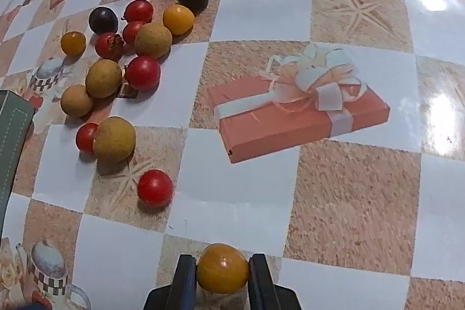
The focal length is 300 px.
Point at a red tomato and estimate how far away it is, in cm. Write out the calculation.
Location: (155, 187)
Endpoints: (155, 169), (155, 208)
Size in pixels = 208 − 169 = 39 px
Actual size ≈ 2.1 cm
Depth = focal length × actual size / size in pixels = 300 × 2.1 / 39 = 16.2 cm
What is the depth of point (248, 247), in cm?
15.1
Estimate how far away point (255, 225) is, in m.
0.152
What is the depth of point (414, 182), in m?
0.131
